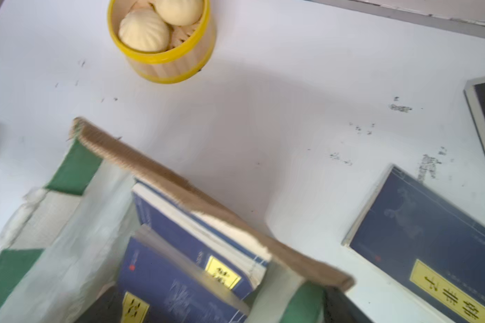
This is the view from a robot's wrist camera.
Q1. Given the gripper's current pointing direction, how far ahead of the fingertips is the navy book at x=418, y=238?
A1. About 17.6 centimetres.

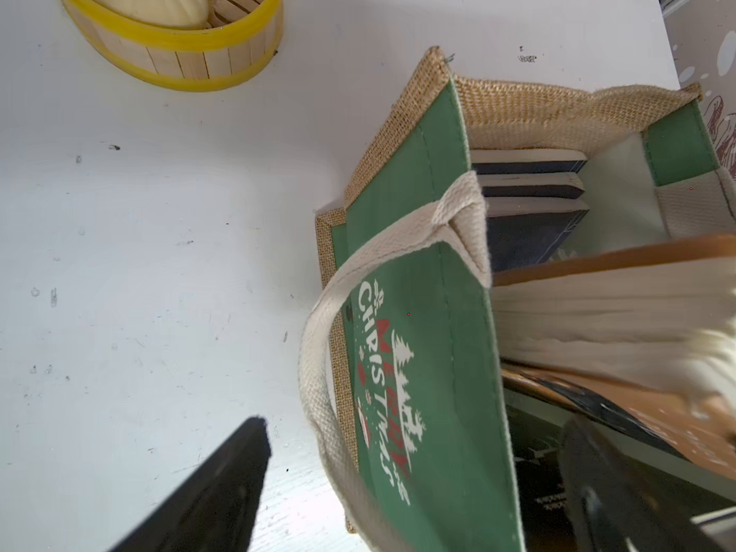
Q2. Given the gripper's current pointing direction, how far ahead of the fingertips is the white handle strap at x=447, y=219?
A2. About 4.8 centimetres.

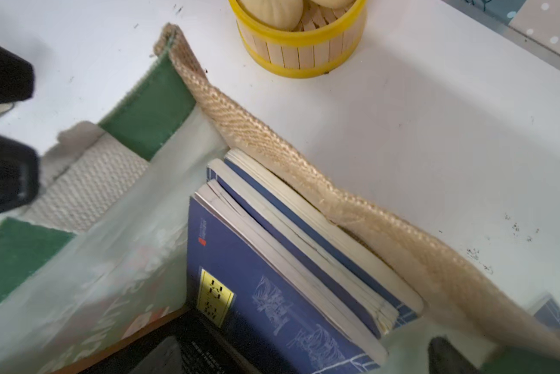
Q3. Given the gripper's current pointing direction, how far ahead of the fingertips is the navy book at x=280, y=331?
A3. About 7.7 centimetres.

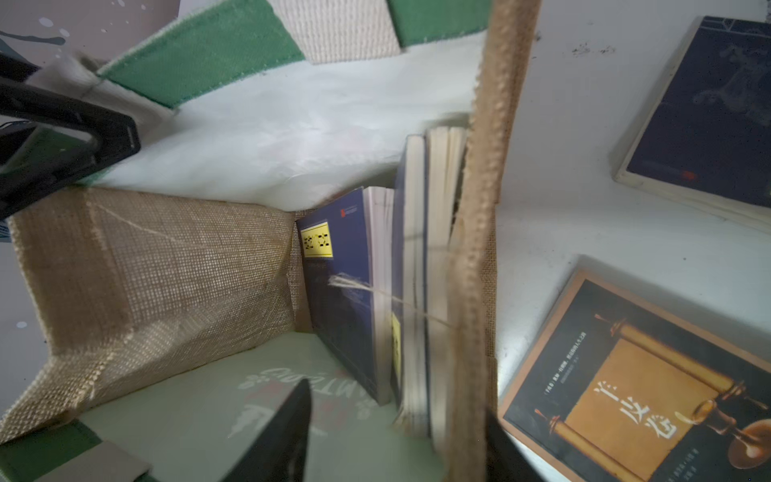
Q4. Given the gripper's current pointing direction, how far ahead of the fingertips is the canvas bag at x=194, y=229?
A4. About 13.3 centimetres.

